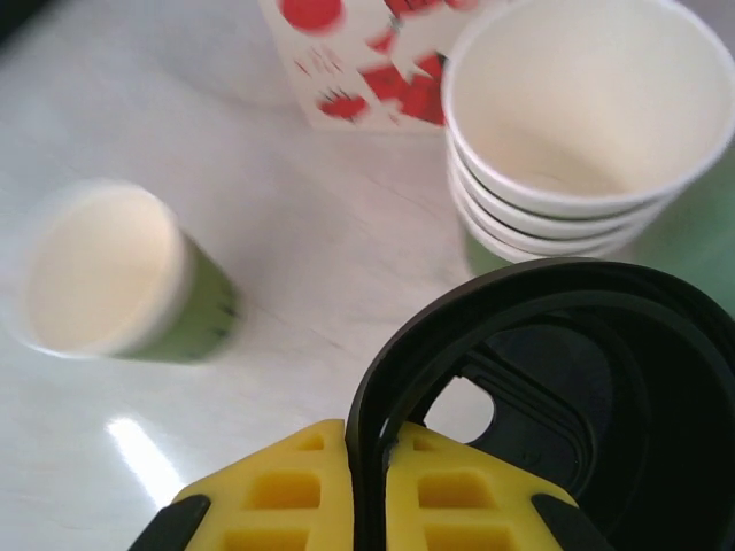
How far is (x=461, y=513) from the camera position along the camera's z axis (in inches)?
2.26

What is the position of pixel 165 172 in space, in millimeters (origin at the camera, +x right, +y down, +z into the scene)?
(-160, -85, 367)

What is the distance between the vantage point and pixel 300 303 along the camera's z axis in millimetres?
307

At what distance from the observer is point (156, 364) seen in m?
0.313

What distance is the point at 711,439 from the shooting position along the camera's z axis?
9.5 centimetres

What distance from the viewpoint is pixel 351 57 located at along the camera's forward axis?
0.891 ft

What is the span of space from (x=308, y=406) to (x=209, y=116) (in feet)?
0.836

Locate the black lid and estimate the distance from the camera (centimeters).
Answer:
[551, 379], 10.2 centimeters

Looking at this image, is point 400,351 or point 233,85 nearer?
point 400,351

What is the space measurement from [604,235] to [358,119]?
21.8 centimetres

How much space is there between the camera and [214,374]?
0.302 meters

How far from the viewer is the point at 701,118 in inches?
5.48

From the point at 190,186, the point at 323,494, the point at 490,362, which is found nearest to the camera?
the point at 323,494

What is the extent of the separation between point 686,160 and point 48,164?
1.513 feet

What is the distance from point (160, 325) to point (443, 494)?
178 mm

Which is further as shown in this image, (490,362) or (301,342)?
(301,342)

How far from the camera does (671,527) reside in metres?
0.103

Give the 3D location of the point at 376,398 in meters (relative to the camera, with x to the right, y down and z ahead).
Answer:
(0.002, 0.021, 0.077)
